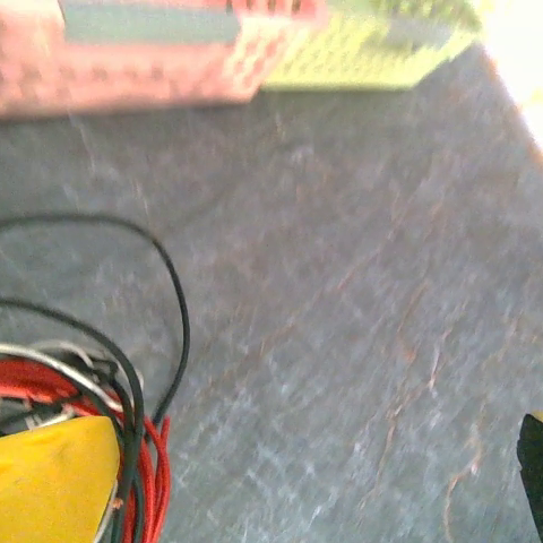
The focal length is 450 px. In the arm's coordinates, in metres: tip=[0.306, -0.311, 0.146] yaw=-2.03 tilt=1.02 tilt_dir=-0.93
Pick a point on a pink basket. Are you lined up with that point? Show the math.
Pink basket: pixel (16, 65)
Where the gripper would land if lowered straight down: (151, 451)
Error right in the picture ≈ -0.081 m
Error up in the picture ≈ 0.147 m
Picture right, in the arm's axes = (cos(yaw), sin(yaw)) = (cos(-2.03), sin(-2.03)) = (-0.443, -0.896)
Picture up, in the arm's axes = (-sin(yaw), cos(yaw)) = (0.896, -0.443)
Move = error right × picture right + error up × picture up = -0.081 × (-0.443, -0.896) + 0.147 × (0.896, -0.443) = (0.168, 0.007) m
Goal = tip + move = (0.306, -0.311) + (0.168, 0.007) = (0.474, -0.304) m
Length of the move = √(0.168² + 0.007²) = 0.168 m
Lined up (within 0.02 m)? 0.168 ≥ 0.02, so no
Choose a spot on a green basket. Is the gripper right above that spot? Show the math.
Green basket: pixel (386, 44)
Where the gripper would land if lowered straight down: (151, 451)
Error right in the picture ≈ 0.117 m
Error up in the picture ≈ 0.267 m
Picture right, in the arm's axes = (cos(yaw), sin(yaw)) = (cos(-2.03), sin(-2.03)) = (-0.443, -0.896)
Picture up, in the arm's axes = (-sin(yaw), cos(yaw)) = (0.896, -0.443)
Move = error right × picture right + error up × picture up = 0.117 × (-0.443, -0.896) + 0.267 × (0.896, -0.443) = (0.187, -0.223) m
Goal = tip + move = (0.306, -0.311) + (0.187, -0.223) = (0.493, -0.534) m
Length of the move = √(0.187² + (-0.223)²) = 0.291 m
Lined up (within 0.02 m)? 0.291 ≥ 0.02, so no
